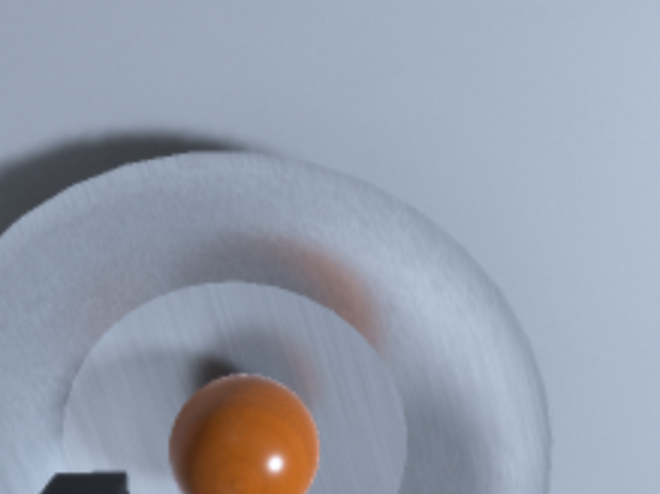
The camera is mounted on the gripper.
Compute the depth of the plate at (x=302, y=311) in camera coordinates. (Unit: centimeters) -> 27.0 centimeters
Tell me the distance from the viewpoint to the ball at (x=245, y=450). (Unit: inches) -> 9.4 inches
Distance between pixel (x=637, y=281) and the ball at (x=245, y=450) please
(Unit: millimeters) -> 118 millimeters
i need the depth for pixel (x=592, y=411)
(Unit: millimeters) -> 284 millimeters
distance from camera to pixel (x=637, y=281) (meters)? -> 0.275 meters
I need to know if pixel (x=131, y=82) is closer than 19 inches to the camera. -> yes
